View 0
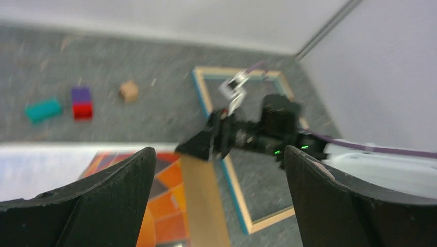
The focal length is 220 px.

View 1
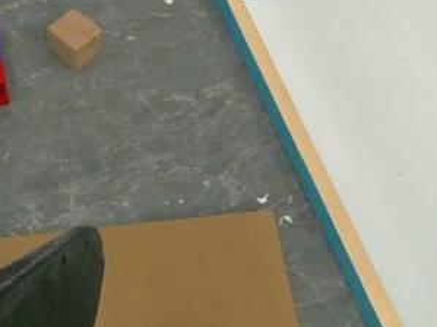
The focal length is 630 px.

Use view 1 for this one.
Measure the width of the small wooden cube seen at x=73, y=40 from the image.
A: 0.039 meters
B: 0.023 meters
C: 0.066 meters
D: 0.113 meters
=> A
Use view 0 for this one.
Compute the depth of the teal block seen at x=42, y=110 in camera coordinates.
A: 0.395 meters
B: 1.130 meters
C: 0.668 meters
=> A
